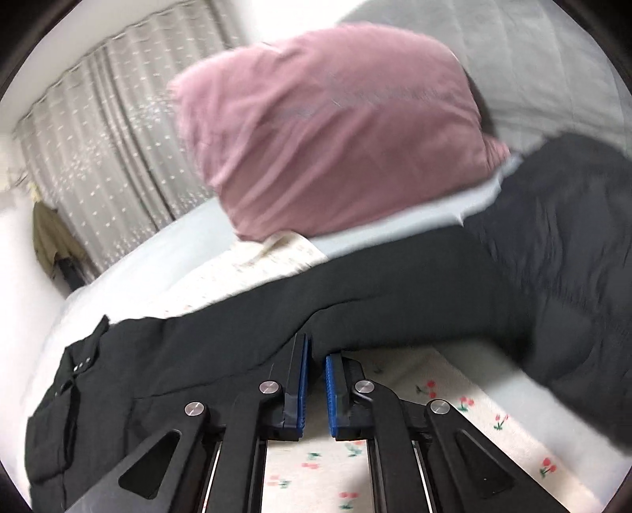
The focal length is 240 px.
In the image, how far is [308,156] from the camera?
303 mm

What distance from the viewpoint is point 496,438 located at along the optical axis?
94 millimetres

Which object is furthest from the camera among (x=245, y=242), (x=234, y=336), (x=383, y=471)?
(x=245, y=242)

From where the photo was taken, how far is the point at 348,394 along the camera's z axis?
7.8 centimetres

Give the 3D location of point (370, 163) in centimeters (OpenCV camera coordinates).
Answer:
(7.8, -16.2, 30.8)

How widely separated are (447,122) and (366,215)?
8.38 inches

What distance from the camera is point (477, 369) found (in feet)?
0.450

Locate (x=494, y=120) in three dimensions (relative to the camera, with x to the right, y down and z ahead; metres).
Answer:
(0.419, -0.372, 0.361)

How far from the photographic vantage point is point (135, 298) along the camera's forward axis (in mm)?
526

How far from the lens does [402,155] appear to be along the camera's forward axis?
30.3cm

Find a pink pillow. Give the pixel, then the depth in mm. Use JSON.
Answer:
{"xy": [336, 130], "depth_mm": 280}

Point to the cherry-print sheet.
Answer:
(454,402)

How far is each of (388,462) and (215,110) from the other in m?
0.408

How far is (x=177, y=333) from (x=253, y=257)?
192 millimetres

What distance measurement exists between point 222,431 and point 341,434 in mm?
38

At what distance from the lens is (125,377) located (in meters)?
0.215

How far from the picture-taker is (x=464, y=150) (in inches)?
12.10

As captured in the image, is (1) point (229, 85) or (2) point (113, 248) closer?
(1) point (229, 85)

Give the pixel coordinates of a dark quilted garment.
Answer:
[572, 257]

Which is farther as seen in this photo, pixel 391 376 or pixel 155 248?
pixel 155 248
